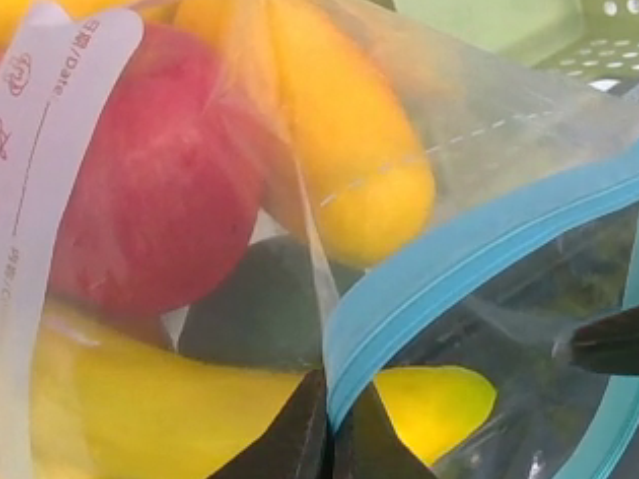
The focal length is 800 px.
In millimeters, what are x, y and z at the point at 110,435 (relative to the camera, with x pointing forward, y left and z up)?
(192, 50, -47)

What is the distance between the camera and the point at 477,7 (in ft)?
1.421

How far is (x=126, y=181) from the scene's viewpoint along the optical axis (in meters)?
0.189

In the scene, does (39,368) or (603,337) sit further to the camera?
(39,368)

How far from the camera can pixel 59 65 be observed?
0.192 m

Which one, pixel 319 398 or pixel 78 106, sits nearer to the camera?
pixel 319 398

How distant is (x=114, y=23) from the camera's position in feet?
0.632

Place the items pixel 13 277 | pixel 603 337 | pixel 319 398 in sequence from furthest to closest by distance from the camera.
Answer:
pixel 13 277 > pixel 603 337 > pixel 319 398

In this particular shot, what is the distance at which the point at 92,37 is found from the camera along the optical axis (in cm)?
19.2

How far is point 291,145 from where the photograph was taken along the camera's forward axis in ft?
0.641

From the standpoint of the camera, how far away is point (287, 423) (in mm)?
113

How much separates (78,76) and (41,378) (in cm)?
7.1

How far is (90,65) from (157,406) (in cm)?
8.1

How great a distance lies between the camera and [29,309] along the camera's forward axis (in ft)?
0.623

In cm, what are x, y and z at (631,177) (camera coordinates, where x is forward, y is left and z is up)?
(14.5, -5.8, 1.2)

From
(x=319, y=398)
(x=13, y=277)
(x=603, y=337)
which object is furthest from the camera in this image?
(x=13, y=277)

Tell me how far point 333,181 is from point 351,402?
83 millimetres

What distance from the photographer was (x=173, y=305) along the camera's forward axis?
0.196 m

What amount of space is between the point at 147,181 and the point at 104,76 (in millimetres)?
26

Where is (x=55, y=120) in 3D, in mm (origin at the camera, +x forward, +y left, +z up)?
(188, 60, 27)

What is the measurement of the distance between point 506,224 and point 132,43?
0.342ft

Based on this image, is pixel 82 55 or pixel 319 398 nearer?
pixel 319 398

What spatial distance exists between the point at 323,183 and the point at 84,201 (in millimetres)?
56
